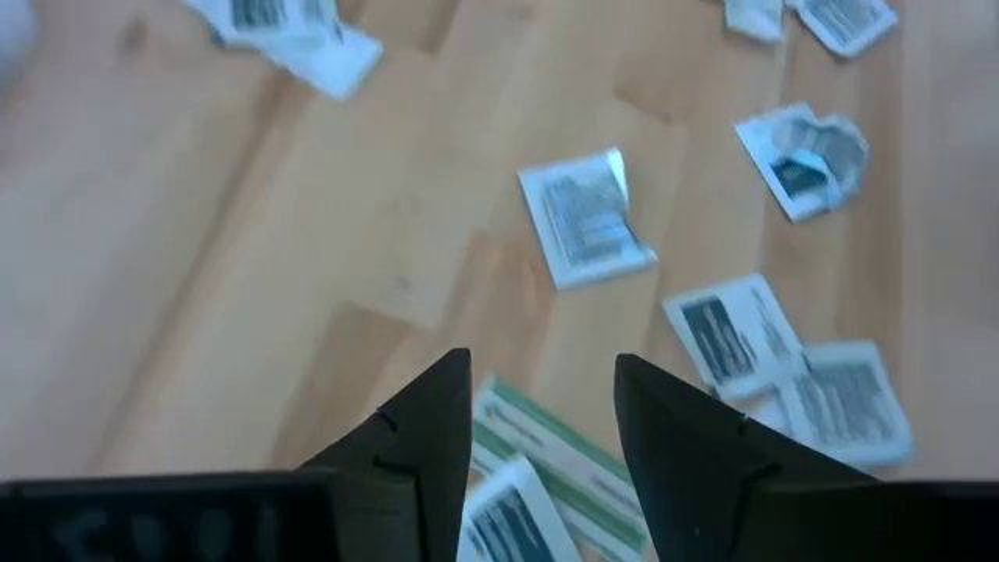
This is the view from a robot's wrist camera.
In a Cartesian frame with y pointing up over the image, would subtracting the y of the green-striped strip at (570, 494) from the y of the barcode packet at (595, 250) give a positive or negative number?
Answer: positive
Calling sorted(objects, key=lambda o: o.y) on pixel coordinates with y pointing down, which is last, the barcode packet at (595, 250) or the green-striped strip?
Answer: the green-striped strip
